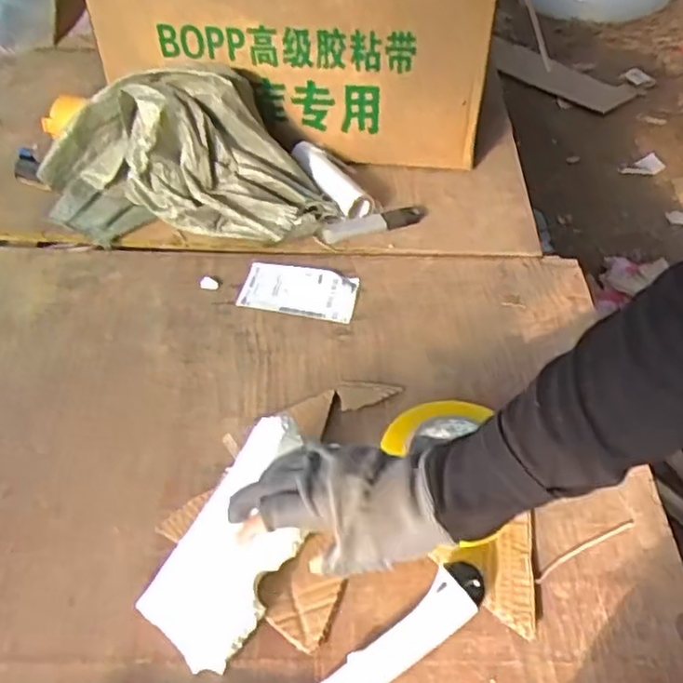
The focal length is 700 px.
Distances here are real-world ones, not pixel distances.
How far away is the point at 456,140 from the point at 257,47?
11.49 inches

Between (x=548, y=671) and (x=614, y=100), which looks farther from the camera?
(x=614, y=100)

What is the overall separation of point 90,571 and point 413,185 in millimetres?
649

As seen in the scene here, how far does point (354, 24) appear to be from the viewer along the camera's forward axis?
0.868 m

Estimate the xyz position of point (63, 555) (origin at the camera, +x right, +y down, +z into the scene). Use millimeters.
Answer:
(-235, 181, 590)

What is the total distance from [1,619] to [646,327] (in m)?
0.518

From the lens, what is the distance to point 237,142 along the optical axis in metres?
0.889

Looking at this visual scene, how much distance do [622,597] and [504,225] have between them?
0.490 metres

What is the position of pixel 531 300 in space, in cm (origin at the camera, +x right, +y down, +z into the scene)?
(21.7, -4.7, 79.3)

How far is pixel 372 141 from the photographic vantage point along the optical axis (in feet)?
3.175

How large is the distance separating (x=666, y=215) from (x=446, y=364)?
1561 millimetres

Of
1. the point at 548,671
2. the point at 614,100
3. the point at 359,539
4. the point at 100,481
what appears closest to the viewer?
the point at 359,539

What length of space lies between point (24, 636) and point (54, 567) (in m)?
0.059

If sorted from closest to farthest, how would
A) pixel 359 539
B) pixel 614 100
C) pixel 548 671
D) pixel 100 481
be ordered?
1. pixel 359 539
2. pixel 548 671
3. pixel 100 481
4. pixel 614 100

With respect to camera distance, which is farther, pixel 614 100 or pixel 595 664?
pixel 614 100

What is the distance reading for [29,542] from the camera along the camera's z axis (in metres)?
0.594

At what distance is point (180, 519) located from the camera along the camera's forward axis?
23.56 inches

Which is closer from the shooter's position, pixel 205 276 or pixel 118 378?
pixel 118 378

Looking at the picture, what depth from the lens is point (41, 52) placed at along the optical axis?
128.6cm

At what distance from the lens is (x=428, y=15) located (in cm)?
84.9

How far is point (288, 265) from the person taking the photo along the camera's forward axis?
83.5 centimetres

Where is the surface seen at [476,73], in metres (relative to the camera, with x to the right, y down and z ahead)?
(0.172, -0.341, 0.885)

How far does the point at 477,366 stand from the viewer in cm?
73.3
